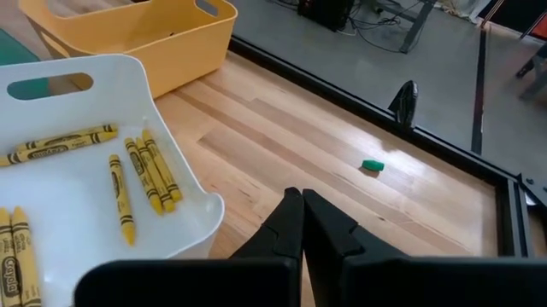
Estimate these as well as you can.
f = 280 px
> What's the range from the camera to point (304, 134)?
approx. 348 millimeters
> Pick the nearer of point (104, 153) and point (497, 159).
point (104, 153)
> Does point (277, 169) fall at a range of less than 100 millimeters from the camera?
no
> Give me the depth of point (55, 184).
approx. 235 millimeters
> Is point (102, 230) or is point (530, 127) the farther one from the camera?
point (530, 127)
